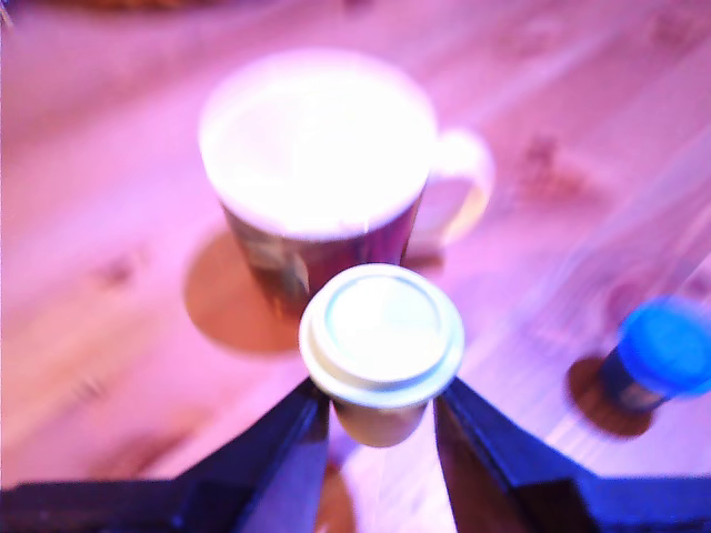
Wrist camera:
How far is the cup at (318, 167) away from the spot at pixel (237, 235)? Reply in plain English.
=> Between the cup at (318, 167) and the spot at pixel (237, 235), the distance is 0.039 meters.
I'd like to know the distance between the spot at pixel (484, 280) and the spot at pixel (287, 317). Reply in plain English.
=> The vector from the spot at pixel (484, 280) to the spot at pixel (287, 317) has a length of 0.096 meters.
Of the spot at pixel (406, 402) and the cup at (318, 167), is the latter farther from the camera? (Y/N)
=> Y
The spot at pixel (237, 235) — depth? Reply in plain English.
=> The spot at pixel (237, 235) has a depth from the camera of 0.180 meters.
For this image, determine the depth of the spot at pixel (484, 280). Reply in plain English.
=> The camera's distance to the spot at pixel (484, 280) comes out to 0.243 meters.
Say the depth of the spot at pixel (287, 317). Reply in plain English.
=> From the viewpoint of this photo, the spot at pixel (287, 317) is 0.225 meters away.
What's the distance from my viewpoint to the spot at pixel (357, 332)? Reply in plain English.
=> The camera is separated from the spot at pixel (357, 332) by 0.096 meters.
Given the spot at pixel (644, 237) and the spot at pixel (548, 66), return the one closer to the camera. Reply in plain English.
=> Checking the spot at pixel (644, 237) against the spot at pixel (548, 66), the one with less depth is the spot at pixel (644, 237).
